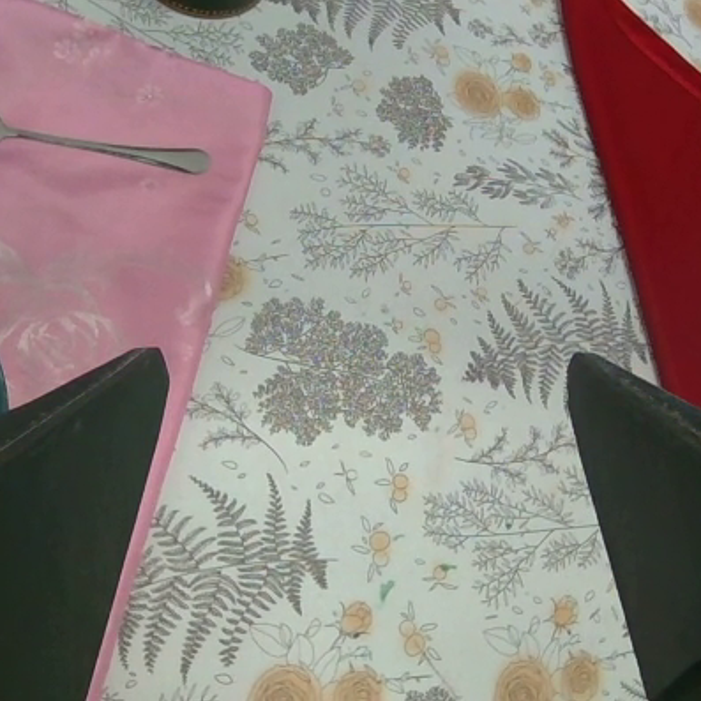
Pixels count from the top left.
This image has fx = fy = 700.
left/right distance from the fingertips to the pink placemat near (x=85, y=233)
Reply in plain English.
Should be 163 millimeters to the left.
What is the projected distance from the fingertips to the pink placemat near (x=85, y=233) along the approach direction? Reply in plain English.
193 millimeters ahead.
